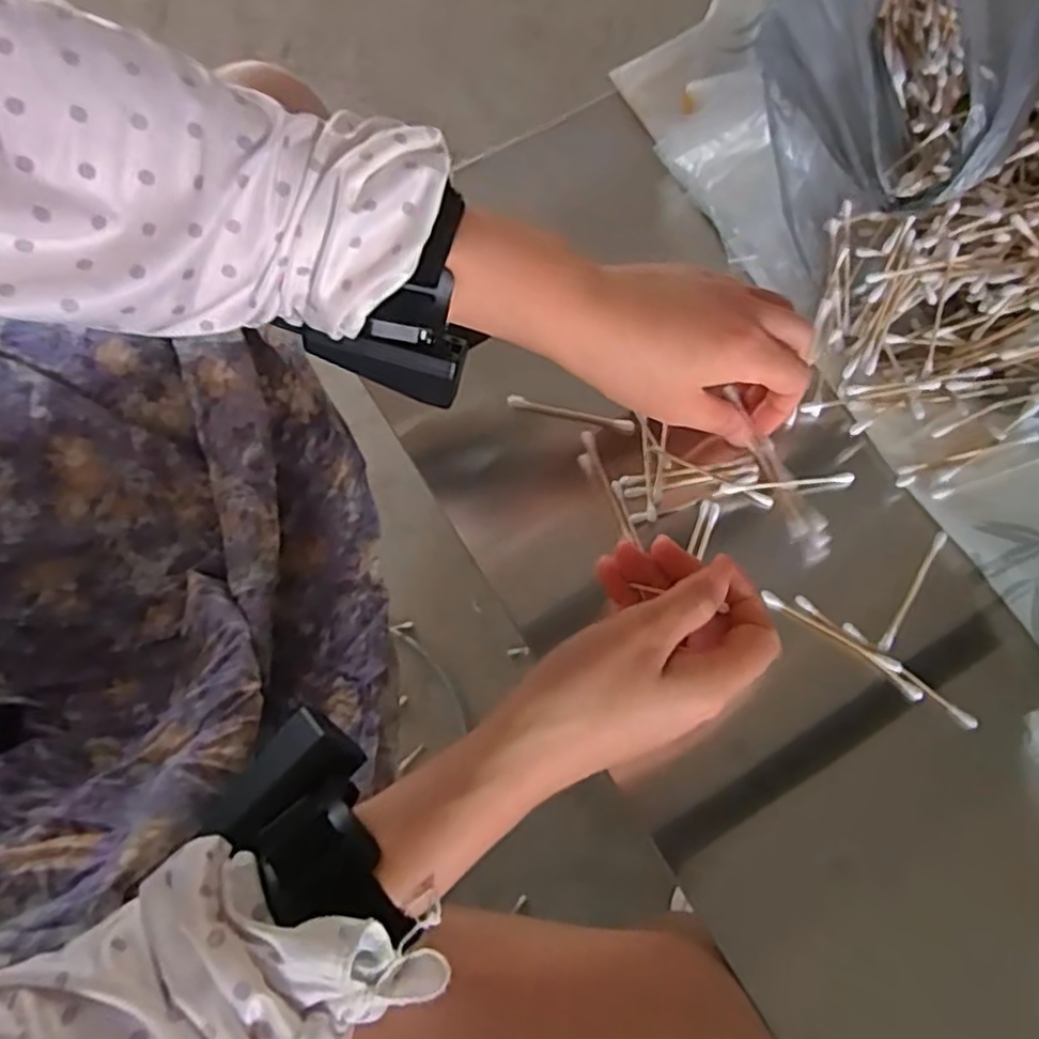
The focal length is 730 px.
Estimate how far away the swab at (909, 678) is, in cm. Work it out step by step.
Opposite edges: (853, 641), (972, 730)
Real size ≈ 6.9 cm
Size in the image = √((972 - 853)² + (730 - 641)²) = 149 px
Distance = focal length · real size / size in the image = 730 · 6.9 / 149 = 33.8 cm
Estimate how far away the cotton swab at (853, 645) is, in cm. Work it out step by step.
Opposite edges: (764, 590), (925, 696)
Real size ≈ 9.2 cm
Size in the image = √((925 - 764)² + (696 - 590)²) = 193 px
Distance = focal length · real size / size in the image = 730 · 9.2 / 193 = 34.8 cm
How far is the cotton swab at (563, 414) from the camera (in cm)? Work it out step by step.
Opposite edges: (506, 401), (635, 428)
Real size ≈ 7.3 cm
Size in the image = √((635 - 506)² + (428 - 401)²) = 132 px
Distance = focal length · real size / size in the image = 730 · 7.3 / 132 = 40.4 cm
